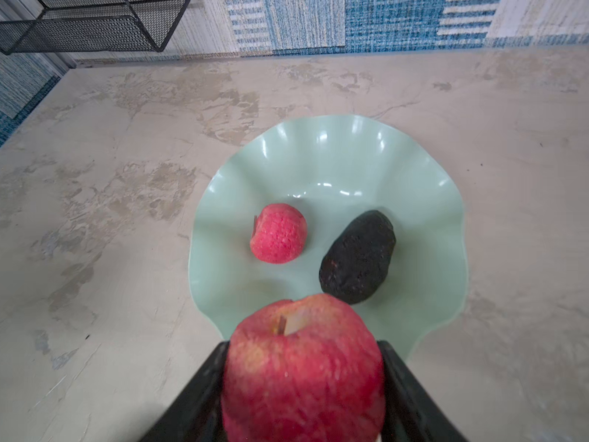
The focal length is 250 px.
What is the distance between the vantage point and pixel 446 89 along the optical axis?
32.2 cm

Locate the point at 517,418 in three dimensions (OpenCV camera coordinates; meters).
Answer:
(0.163, 0.135, 0.177)

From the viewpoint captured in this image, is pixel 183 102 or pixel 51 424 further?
pixel 183 102

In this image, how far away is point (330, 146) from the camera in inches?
10.24

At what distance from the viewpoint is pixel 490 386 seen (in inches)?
7.36

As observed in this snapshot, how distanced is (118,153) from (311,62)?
1.095ft

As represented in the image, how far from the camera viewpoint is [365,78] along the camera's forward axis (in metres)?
0.36

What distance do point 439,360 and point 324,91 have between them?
1.113 ft

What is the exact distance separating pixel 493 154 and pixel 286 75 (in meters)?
0.31

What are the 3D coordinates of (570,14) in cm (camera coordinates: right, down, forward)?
(36.9, -25.9, 31.5)

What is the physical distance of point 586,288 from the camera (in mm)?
200

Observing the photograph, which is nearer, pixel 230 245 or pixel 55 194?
pixel 230 245

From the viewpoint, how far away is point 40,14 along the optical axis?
476 mm

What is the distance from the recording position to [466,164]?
26.9 cm

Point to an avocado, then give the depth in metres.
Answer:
(357, 257), 0.197 metres

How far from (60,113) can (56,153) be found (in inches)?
4.27

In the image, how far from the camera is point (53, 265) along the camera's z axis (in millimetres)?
322

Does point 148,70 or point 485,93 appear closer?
point 485,93
